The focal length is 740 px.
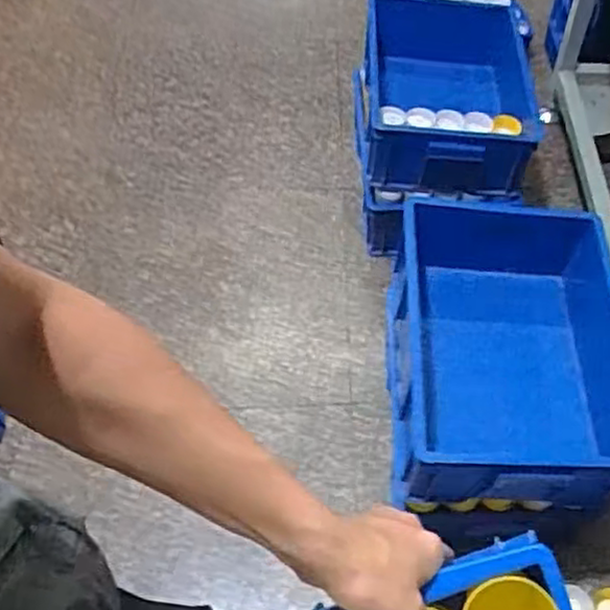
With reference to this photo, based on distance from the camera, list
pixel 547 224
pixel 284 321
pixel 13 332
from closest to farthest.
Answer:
pixel 13 332, pixel 547 224, pixel 284 321

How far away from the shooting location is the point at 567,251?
4.079ft

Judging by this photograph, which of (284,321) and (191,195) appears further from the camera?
(191,195)

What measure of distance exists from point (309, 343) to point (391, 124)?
46.8cm

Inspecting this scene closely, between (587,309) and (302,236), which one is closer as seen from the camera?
(587,309)

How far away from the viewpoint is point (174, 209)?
1745mm

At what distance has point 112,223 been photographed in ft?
5.731

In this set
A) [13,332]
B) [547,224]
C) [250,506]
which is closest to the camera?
[13,332]

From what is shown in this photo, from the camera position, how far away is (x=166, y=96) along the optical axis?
1.990m

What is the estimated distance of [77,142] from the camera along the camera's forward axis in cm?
189.5

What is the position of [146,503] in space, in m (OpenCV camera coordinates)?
(-0.273, 0.350, 1.351)

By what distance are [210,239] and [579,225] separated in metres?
0.834

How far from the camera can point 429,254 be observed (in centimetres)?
130.6

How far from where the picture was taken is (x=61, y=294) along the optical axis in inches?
15.74

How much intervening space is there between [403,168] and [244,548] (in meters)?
0.766

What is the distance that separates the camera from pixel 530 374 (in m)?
1.208

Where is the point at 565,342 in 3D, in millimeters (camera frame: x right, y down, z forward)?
(450, 64, 1228)

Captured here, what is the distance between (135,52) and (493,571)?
1877mm

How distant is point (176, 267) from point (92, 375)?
1.291 m

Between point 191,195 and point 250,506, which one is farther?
point 191,195

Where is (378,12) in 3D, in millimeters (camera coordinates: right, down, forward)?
(171, -672, 1685)

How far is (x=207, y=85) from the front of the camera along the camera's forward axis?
200.0 cm

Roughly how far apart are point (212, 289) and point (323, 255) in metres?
0.247
